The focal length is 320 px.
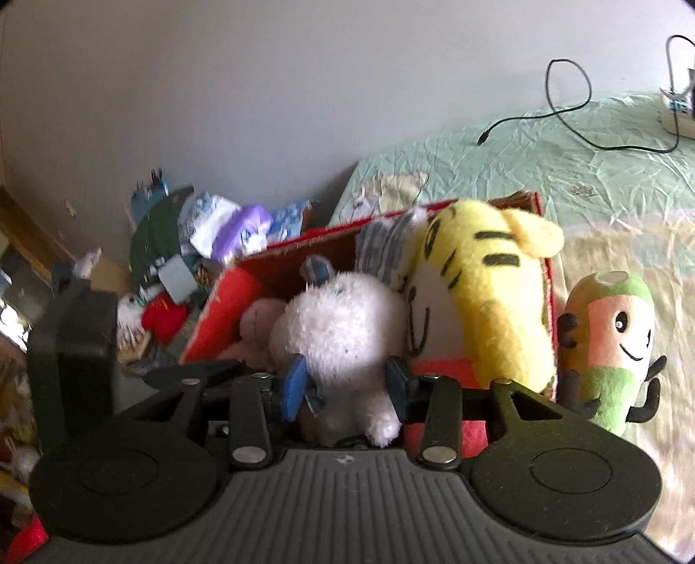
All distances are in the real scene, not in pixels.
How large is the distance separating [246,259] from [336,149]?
1.342 ft

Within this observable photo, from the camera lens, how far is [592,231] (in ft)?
0.85

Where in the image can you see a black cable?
(568, 100)

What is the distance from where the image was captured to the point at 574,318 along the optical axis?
0.15 m

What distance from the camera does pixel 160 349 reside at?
625 millimetres

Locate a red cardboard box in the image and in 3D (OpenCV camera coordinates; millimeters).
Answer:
(217, 299), at (-131, 18, 309)

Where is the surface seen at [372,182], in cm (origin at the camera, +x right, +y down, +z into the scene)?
(4.5, -17.1, 54.1)

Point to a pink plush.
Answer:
(256, 320)

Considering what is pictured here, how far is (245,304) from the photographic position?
1.104ft

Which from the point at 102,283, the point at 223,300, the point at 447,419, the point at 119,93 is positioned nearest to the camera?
the point at 447,419

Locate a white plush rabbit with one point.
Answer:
(343, 320)

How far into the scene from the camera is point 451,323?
0.13 metres

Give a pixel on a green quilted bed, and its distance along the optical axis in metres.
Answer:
(542, 152), 0.365 metres

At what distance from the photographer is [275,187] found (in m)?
0.77

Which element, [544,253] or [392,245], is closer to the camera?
[544,253]

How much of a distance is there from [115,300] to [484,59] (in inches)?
22.06

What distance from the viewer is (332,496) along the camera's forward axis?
0.04 metres

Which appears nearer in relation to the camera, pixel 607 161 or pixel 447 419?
pixel 447 419

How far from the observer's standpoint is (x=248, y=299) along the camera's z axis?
1.120ft

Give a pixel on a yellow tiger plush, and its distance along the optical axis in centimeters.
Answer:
[490, 295], 11.6 centimeters

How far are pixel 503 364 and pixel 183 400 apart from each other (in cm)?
10.4

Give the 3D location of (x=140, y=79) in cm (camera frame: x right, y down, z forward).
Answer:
(-50.5, -49.6, 55.3)

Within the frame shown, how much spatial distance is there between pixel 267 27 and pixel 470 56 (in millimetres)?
353
